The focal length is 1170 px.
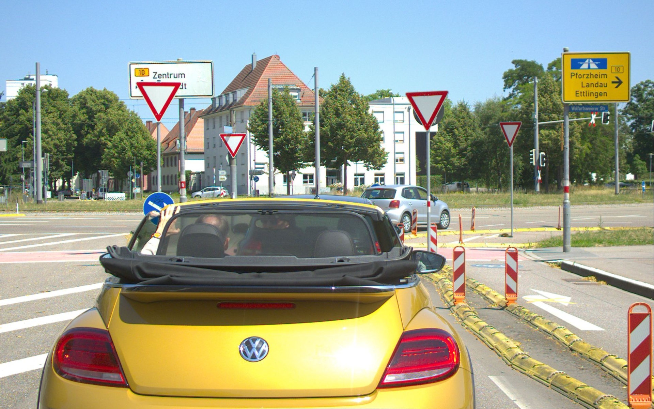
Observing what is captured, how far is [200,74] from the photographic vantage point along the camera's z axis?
25.5 m

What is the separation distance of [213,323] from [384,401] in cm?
73

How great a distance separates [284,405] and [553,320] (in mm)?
9099

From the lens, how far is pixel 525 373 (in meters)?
9.54

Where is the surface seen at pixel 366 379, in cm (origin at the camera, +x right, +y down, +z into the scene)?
(16, 67, 438)

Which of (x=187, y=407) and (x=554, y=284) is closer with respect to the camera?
(x=187, y=407)

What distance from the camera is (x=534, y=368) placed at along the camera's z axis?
31.3 ft

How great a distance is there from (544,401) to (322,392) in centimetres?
430

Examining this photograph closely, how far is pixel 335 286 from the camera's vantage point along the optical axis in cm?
478

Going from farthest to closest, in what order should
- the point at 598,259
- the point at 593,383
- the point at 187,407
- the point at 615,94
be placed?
the point at 615,94 > the point at 598,259 > the point at 593,383 > the point at 187,407

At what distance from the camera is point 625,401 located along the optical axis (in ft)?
26.8

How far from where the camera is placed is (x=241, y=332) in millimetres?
4468

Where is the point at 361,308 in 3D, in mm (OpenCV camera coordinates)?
(143, 413, 4496)

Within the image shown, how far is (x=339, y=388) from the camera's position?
435cm

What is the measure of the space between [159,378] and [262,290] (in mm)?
627

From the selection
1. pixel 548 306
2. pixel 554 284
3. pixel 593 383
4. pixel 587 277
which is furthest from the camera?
pixel 587 277

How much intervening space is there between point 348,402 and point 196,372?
580 mm

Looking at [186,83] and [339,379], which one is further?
[186,83]

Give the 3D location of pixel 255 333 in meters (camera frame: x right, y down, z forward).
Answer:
(-0.27, 0.51, 4.48)

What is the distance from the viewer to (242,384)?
14.3 ft

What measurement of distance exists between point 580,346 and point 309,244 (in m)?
5.61

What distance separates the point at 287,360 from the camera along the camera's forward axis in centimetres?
440

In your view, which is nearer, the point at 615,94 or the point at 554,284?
the point at 554,284
